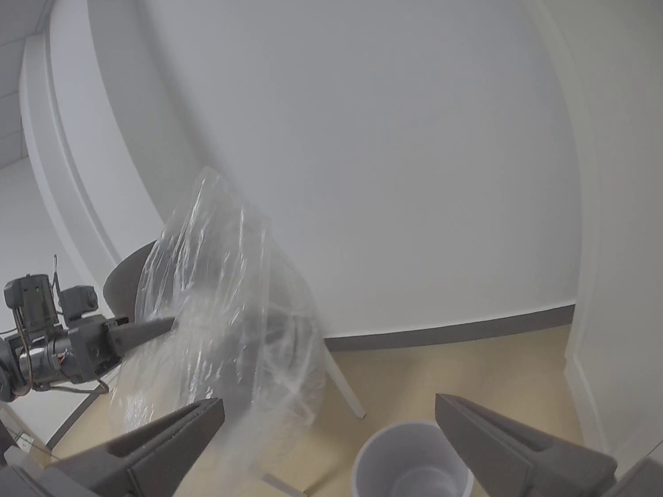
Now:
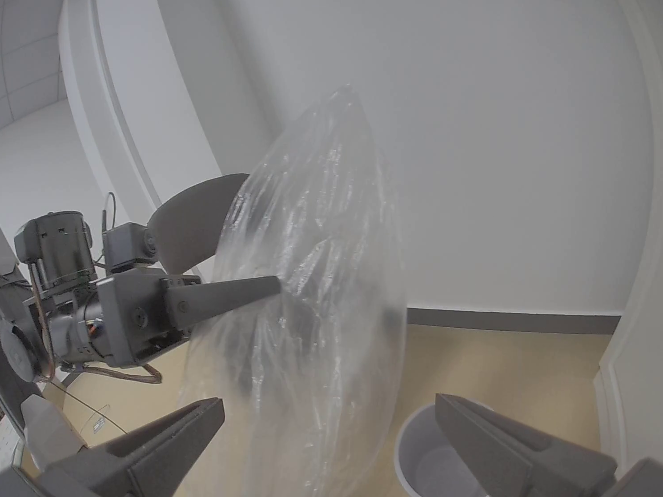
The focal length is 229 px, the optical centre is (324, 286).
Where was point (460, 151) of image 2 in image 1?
[384, 179]
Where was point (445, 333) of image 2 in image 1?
[406, 353]
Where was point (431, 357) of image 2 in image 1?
[394, 380]
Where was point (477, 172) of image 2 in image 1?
[404, 197]
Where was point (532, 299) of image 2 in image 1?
[483, 306]
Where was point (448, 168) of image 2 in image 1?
[376, 197]
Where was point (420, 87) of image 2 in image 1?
[338, 125]
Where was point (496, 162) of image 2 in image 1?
[420, 184]
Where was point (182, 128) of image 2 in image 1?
[129, 188]
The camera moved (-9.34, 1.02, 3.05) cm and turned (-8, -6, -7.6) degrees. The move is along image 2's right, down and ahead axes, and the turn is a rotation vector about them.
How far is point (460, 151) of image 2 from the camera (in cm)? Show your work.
In image 1: (384, 179)
Lens distortion: too large to triangulate
Estimated depth ≈ 51.6 cm
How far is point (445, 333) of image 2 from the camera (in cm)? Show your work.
In image 1: (406, 353)
Lens distortion: too large to triangulate
Estimated depth ≈ 86.2 cm
